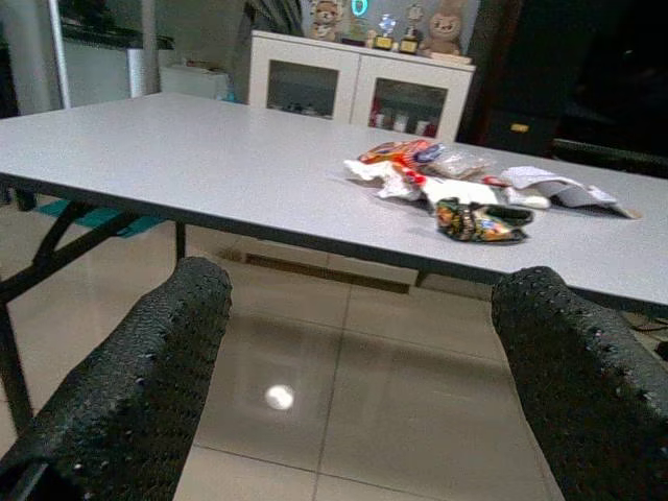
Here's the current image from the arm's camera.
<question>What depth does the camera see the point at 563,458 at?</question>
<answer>74 millimetres</answer>
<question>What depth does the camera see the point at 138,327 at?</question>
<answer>69 millimetres</answer>
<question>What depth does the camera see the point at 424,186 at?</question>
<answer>543 millimetres</answer>
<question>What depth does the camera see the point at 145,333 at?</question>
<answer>68 millimetres</answer>
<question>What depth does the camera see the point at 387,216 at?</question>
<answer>508 millimetres</answer>
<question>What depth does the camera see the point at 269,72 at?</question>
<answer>1380 millimetres</answer>
